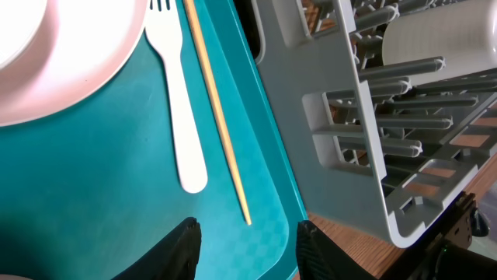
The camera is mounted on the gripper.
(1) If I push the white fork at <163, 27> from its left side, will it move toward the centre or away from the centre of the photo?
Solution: toward the centre
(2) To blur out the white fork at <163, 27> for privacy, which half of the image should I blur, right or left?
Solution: left
